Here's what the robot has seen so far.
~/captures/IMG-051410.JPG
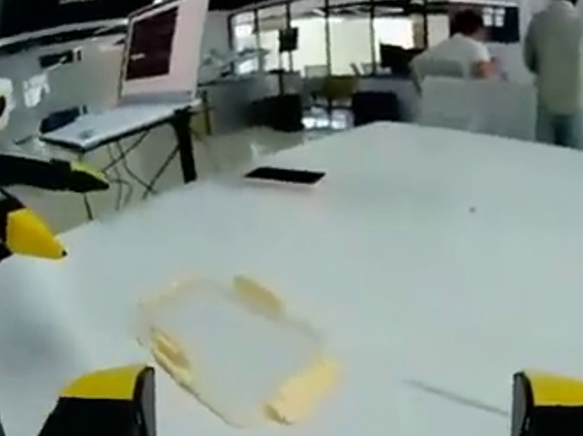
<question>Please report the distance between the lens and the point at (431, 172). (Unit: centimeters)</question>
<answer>67.6 cm.</answer>
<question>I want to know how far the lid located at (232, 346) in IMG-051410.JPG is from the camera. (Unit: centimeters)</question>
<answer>29.2 cm.</answer>
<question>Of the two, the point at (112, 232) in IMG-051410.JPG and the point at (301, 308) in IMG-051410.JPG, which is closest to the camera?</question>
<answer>The point at (301, 308) in IMG-051410.JPG.</answer>
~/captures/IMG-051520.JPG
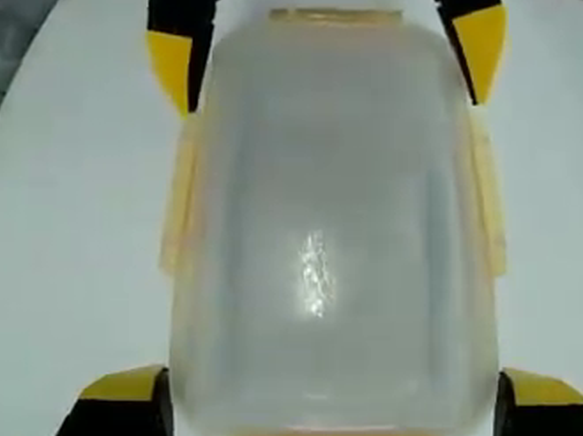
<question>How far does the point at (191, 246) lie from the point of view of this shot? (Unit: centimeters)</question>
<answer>16.0 cm.</answer>
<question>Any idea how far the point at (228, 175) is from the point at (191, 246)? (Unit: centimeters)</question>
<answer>3.8 cm.</answer>
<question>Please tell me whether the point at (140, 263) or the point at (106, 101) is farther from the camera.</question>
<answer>The point at (106, 101).</answer>
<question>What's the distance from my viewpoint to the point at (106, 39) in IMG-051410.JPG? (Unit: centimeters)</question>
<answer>473.9 cm.</answer>
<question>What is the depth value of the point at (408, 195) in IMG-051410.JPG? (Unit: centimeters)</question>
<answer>57.3 cm.</answer>
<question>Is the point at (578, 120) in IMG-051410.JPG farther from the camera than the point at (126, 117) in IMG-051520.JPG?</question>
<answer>Yes.</answer>
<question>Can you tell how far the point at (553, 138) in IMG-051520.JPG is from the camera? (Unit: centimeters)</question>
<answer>20.3 cm.</answer>
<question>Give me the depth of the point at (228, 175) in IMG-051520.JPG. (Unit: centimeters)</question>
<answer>17.5 cm.</answer>
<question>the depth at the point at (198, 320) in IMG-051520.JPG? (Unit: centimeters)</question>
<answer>15.3 cm.</answer>
